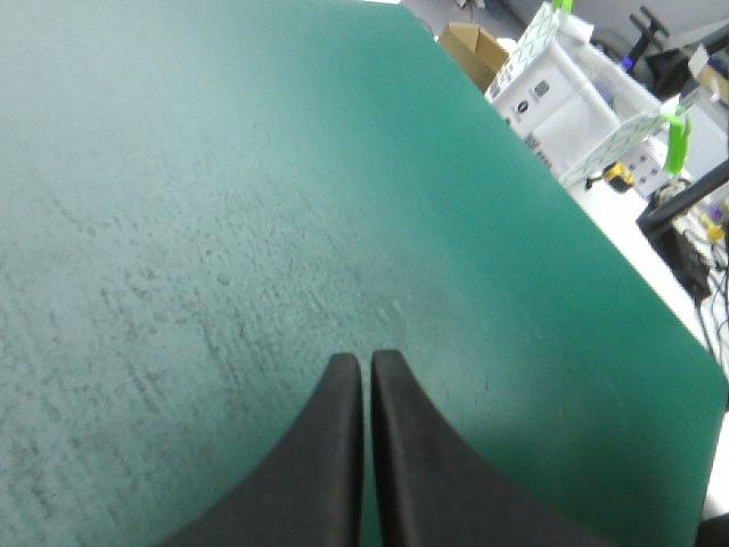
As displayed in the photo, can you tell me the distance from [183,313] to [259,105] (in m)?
0.26

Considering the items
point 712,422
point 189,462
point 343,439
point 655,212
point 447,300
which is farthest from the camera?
point 655,212

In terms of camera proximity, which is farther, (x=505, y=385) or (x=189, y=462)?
(x=505, y=385)

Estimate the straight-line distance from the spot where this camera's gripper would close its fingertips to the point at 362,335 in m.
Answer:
0.32

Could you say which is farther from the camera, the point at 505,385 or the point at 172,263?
the point at 505,385

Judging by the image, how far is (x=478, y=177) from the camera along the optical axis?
725mm

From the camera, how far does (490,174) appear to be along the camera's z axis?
74.7cm

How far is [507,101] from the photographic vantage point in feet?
3.73

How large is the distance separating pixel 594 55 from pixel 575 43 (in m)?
0.05

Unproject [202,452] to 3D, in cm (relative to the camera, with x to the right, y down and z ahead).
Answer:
(-8.8, 11.6, 31.7)

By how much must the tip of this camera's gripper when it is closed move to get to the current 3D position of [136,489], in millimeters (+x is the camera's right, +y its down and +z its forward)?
(-115, 92, 168)

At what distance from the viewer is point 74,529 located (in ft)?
0.86

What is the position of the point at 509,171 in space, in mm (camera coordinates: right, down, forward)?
(209, -103, 788)

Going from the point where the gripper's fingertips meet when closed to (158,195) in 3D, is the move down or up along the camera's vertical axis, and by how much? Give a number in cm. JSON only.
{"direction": "up", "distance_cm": 6.8}

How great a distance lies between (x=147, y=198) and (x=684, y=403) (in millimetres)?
623

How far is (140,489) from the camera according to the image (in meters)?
0.29

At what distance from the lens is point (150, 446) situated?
304mm

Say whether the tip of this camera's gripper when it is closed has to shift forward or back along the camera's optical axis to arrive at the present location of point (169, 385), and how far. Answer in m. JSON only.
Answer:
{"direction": "forward", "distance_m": 0.210}

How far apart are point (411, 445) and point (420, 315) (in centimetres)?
41.5

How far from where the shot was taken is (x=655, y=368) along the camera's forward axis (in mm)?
672

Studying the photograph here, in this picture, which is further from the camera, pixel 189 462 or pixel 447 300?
pixel 447 300

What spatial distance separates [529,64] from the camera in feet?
3.61

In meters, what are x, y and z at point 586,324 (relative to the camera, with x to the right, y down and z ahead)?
(0.256, 0.090, 0.644)

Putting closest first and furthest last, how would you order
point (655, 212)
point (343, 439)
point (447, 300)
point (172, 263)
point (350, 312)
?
point (343, 439)
point (172, 263)
point (350, 312)
point (447, 300)
point (655, 212)

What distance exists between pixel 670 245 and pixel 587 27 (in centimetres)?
54.6

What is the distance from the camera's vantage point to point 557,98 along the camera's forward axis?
1065mm

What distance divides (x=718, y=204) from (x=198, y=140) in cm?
145.9
